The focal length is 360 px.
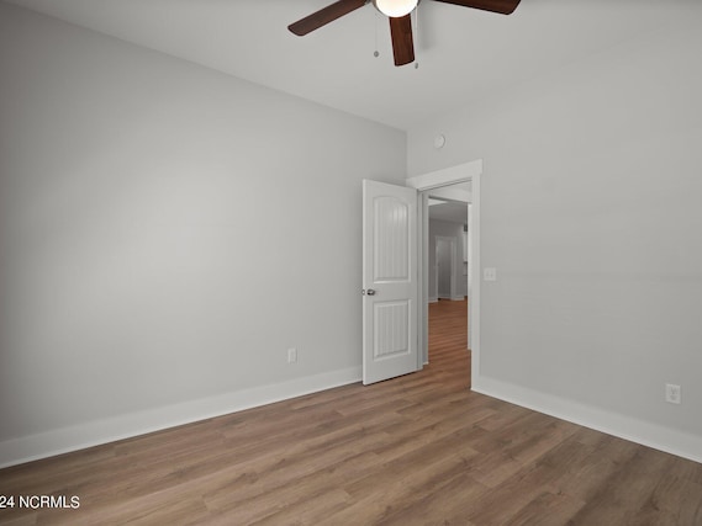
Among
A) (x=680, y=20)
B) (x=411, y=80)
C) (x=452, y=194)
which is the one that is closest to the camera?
(x=680, y=20)

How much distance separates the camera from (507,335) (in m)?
3.19

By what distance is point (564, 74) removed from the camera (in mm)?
2784

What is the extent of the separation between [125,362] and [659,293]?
366cm

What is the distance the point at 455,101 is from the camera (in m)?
3.45

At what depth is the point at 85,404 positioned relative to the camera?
246 cm

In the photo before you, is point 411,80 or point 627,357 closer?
point 627,357

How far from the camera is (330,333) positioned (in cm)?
358

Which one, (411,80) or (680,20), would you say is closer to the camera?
(680,20)

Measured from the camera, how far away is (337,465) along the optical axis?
2.16 metres

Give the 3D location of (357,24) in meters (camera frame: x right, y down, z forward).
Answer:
(0.04, -1.56, 2.35)

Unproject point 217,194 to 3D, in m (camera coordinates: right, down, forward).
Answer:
(-1.07, -0.56, 2.96)

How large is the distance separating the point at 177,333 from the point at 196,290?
350 millimetres

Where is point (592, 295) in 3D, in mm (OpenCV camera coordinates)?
(1808, 239, 2619)

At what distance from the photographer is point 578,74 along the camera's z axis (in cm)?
270

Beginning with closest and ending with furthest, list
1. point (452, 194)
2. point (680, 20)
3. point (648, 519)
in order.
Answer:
point (648, 519), point (680, 20), point (452, 194)

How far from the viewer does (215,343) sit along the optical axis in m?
2.95

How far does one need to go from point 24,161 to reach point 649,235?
4041mm

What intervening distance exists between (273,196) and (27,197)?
162 centimetres

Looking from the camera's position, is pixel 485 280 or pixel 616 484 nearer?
pixel 616 484

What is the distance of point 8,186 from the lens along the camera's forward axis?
7.40 feet

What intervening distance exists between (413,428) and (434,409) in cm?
41

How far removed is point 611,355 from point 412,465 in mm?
1647
